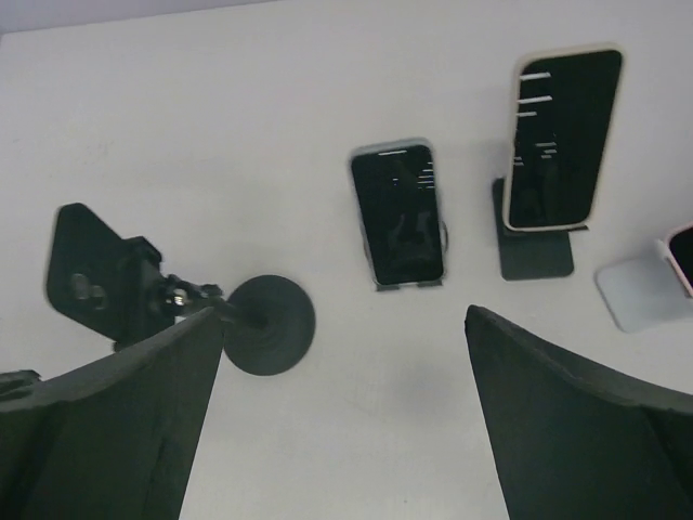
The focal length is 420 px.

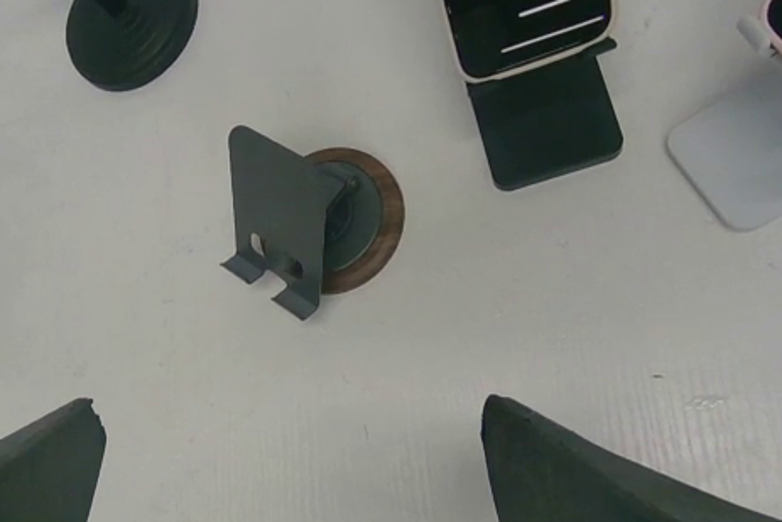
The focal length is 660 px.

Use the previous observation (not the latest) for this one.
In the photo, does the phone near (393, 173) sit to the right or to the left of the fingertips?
right

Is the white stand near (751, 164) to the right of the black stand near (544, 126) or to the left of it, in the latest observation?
right

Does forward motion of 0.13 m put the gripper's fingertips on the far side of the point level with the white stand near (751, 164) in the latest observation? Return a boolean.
False

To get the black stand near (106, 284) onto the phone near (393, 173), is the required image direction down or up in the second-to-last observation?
up

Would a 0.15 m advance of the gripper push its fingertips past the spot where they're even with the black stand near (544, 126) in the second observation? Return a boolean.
False

